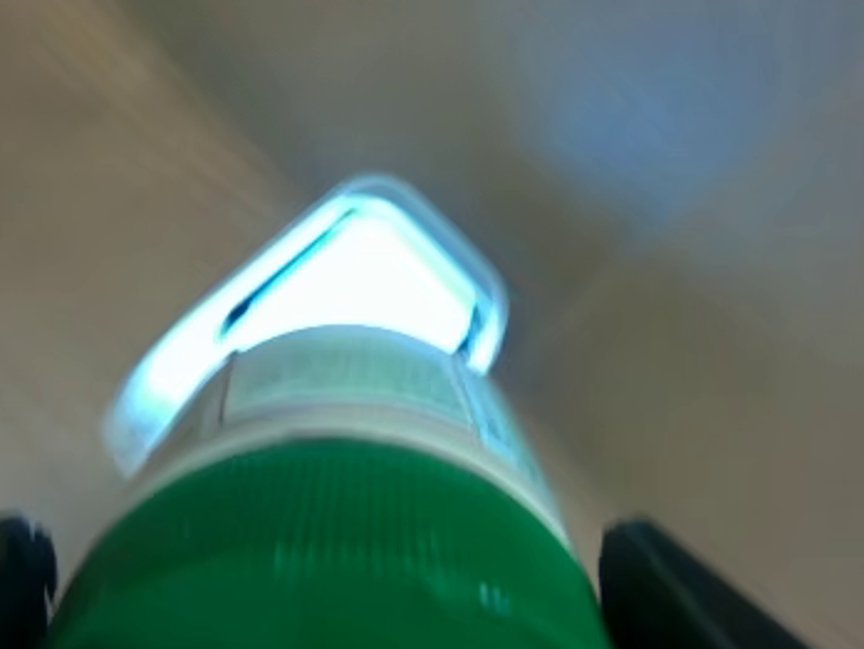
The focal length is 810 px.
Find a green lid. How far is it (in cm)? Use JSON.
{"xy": [328, 580], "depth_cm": 6.8}
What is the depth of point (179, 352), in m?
0.290
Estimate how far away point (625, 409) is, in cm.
35.1
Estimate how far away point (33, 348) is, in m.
0.338
